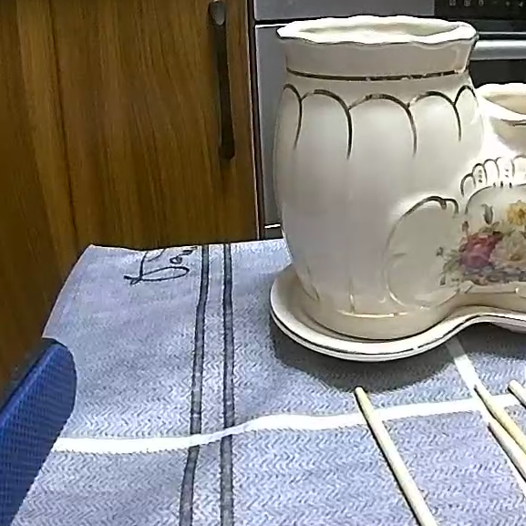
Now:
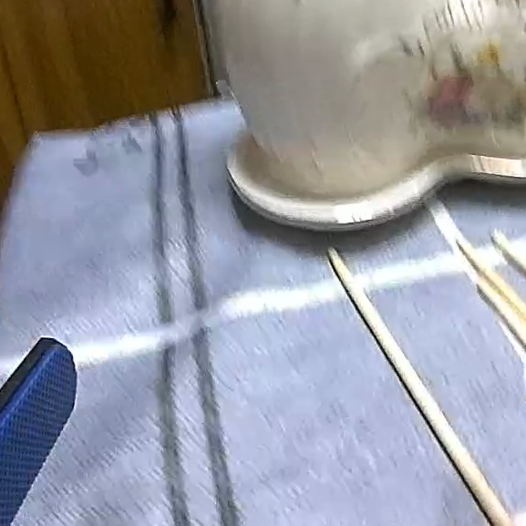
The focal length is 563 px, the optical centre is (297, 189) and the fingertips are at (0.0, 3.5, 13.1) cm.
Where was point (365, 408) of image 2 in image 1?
out of view
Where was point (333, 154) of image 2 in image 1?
[368, 296]
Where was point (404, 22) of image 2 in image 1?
[443, 182]
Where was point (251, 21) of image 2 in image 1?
[306, 169]
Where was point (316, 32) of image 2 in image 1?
[364, 184]
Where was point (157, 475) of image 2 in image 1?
out of view
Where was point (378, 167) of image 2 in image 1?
[408, 311]
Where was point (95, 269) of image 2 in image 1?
[133, 373]
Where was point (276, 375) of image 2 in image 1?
[293, 488]
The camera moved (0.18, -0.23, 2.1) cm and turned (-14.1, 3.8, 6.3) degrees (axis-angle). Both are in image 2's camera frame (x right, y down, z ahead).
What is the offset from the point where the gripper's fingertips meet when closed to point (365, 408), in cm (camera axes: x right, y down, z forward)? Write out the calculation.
Same point in image 1: out of view, so can't triangulate
Depth: about 17.7 cm
Right of the camera: about 2.3 cm
Down from the camera: about 7.3 cm
From the fingertips = (right, down, depth) - fingertips = (2.3, 7.3, 17.7) - (0.0, 3.5, 13.1) = (2.3, 3.8, 4.6) cm
If I closed now, would that point be between the fingertips? no
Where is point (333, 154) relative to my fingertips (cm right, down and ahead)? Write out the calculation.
Same point in image 1: (368, 296)
Lens distortion: small
With the camera's turn undone = (368, 296) rotated by (14.1, -3.8, -6.3) degrees = (333, 150)
Parallax in y = 150 - 154 = -4 px, too small to triangulate
Depth: about 21.9 cm
Right of the camera = (x - centre x) * depth / focal length = (333 - 297) * 21.9 / 563 = 1.4 cm
Down from the camera = (y - centre y) * depth / focal length = (154 - 189) * 21.9 / 563 = -1.4 cm
From the fingertips = (right, down, depth) - fingertips = (1.4, -1.4, 21.9) - (0.0, 3.5, 13.1) = (1.4, -4.9, 8.8) cm
If I closed now, would that point be between the fingertips? no
